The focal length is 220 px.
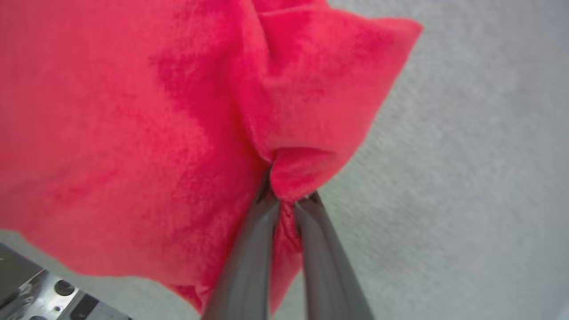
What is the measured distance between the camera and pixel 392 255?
136 millimetres

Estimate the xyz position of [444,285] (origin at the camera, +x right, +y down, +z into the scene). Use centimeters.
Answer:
(11.5, 9.2, 15.0)

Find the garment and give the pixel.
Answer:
(133,111)

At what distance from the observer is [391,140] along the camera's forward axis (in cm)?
11.9

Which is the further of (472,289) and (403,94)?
(472,289)

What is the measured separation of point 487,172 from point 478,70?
6.6cm

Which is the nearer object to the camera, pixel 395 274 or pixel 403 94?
pixel 403 94

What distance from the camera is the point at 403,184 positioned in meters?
0.13

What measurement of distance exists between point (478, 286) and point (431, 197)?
3.87 inches

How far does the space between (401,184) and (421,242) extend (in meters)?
0.05

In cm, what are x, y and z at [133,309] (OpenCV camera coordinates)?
(-9.1, 9.3, 12.7)

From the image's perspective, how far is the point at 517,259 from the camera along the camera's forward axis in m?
0.16

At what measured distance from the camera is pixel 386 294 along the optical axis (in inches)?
5.59

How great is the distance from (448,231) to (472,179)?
0.04 meters

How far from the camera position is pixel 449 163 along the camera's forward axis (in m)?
0.13

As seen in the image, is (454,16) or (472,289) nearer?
(454,16)

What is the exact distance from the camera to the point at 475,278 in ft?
0.51

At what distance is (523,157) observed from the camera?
14.6 centimetres
